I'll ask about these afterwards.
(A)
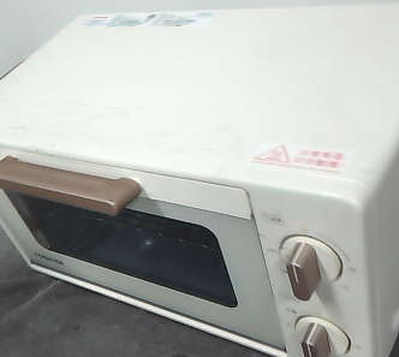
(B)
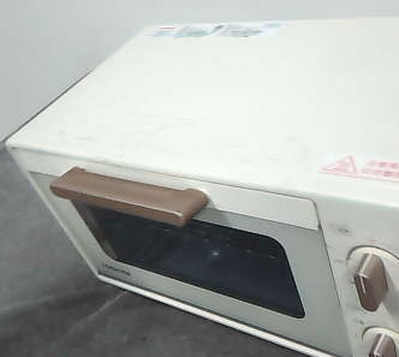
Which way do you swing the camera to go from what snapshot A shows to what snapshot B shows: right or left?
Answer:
left
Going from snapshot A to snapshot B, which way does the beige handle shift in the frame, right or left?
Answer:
right
